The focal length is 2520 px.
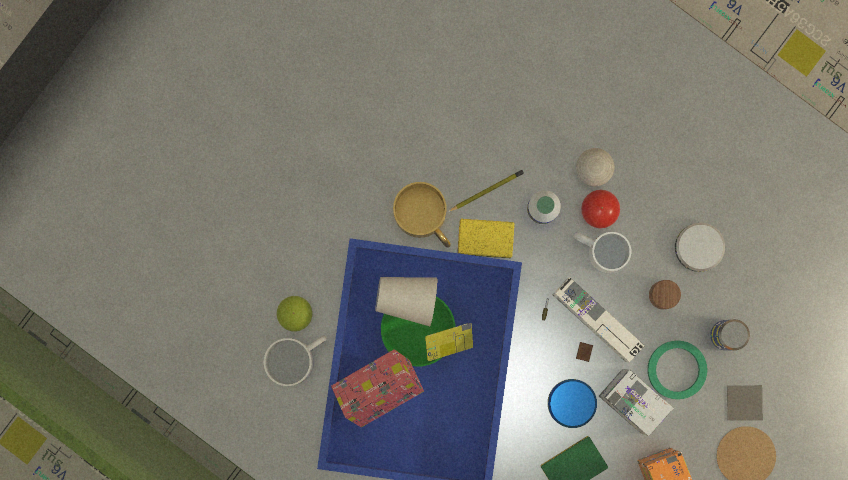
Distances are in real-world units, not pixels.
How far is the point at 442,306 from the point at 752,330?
1.786ft

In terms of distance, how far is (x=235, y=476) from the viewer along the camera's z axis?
5196mm

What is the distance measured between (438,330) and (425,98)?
408mm

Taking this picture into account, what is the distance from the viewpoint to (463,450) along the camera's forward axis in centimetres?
439.0

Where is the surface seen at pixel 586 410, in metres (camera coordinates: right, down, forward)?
(0.282, 0.295, 4.361)

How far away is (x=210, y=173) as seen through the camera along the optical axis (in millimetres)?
4414

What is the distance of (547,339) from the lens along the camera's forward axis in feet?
14.439

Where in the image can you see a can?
[700, 247]

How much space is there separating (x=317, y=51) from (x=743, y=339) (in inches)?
35.34

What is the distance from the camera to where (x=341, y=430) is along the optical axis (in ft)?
14.407

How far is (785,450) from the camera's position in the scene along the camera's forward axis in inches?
172.94

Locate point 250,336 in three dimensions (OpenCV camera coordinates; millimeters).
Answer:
(-303, 169, 4401)

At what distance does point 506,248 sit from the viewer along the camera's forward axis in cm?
436.9

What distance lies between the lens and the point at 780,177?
14.480 ft

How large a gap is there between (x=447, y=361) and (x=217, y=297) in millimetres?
418

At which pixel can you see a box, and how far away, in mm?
[377, 388], 4289 mm
